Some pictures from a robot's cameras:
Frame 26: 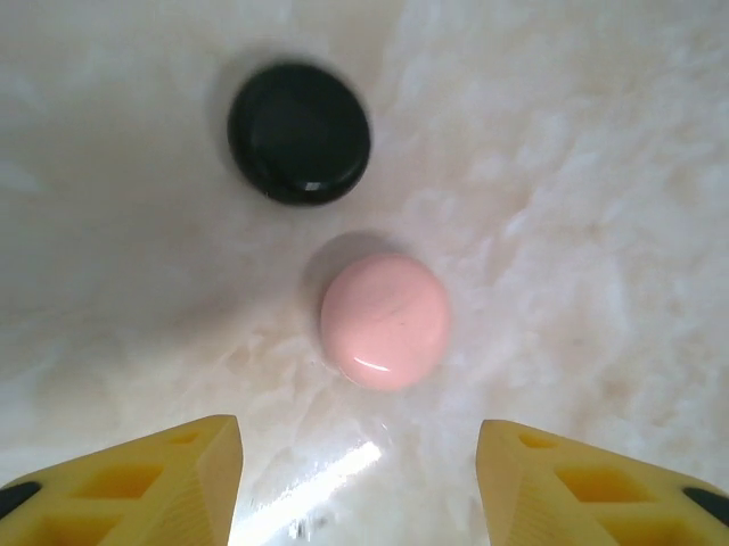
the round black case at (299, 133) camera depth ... 5.6 inches
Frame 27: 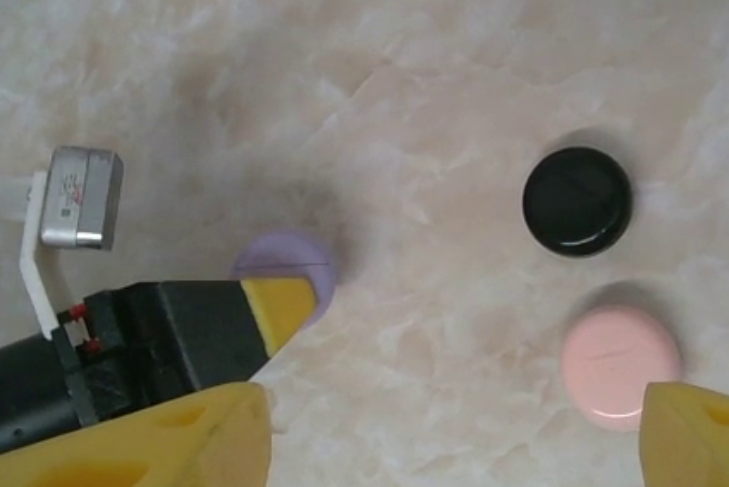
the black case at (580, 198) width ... 1.9 inches
